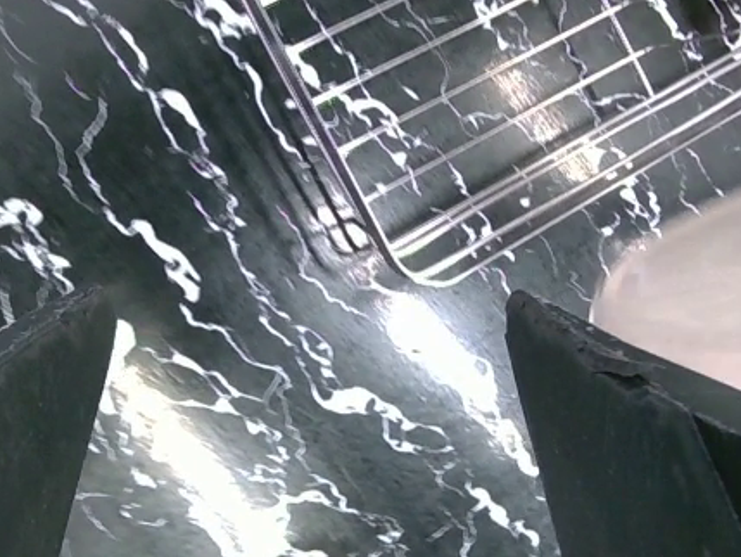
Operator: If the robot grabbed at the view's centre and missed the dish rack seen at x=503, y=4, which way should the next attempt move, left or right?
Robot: Right.
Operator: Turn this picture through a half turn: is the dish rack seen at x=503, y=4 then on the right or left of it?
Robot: Left.
